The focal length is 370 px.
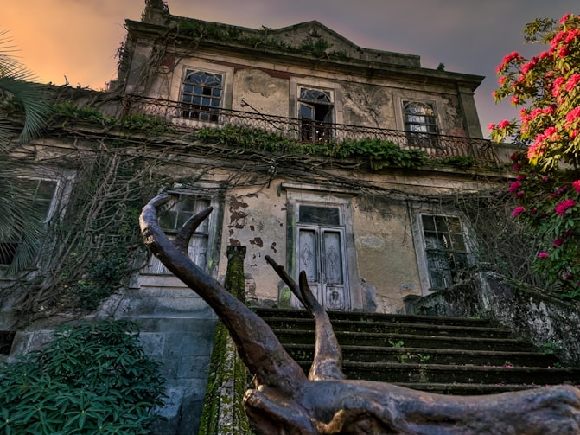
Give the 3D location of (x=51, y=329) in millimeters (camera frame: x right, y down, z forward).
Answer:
(-3919, 1831, 5952)

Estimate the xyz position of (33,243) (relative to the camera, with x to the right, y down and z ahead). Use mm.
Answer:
(-3816, 387, 5421)

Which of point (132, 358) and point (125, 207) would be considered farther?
point (125, 207)

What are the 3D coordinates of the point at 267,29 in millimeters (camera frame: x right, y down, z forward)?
(-692, -5655, 11271)

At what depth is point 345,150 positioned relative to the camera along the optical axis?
358 inches

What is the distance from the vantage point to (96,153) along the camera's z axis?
26.0 ft

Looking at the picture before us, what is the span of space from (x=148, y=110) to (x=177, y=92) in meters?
1.00

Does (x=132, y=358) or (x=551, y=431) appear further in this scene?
(x=132, y=358)

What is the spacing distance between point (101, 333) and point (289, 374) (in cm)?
484

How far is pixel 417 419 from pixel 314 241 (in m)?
7.69

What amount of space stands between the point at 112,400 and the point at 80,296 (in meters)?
3.09

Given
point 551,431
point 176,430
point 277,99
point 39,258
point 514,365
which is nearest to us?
point 551,431

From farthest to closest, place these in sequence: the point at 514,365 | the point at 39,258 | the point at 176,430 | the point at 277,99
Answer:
the point at 277,99, the point at 39,258, the point at 176,430, the point at 514,365

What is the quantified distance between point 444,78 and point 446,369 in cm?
1003

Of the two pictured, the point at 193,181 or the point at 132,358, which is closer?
the point at 132,358

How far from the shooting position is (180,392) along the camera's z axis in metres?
5.56

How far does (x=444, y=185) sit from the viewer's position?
372 inches

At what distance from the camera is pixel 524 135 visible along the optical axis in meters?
4.99

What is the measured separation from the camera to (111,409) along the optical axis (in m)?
3.79

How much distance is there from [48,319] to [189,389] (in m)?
2.70

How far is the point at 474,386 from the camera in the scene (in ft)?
11.9

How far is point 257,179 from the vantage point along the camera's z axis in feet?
28.1

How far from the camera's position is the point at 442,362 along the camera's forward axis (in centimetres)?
439
